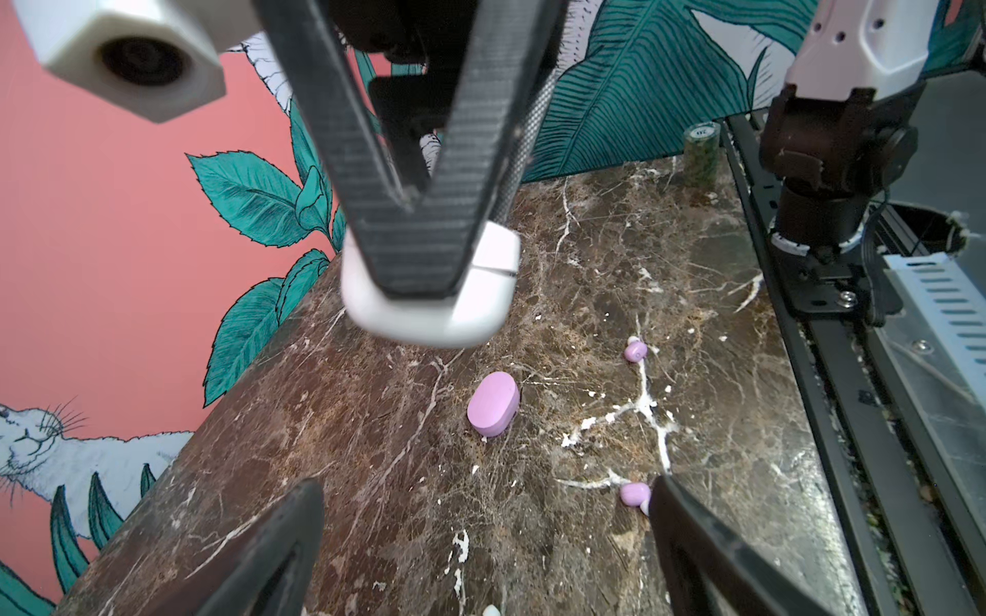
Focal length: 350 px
<question>how far to the white charging case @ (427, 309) from the fingertips
In millimeters, please.</question>
<answer>Roughly 59 millimetres</answer>
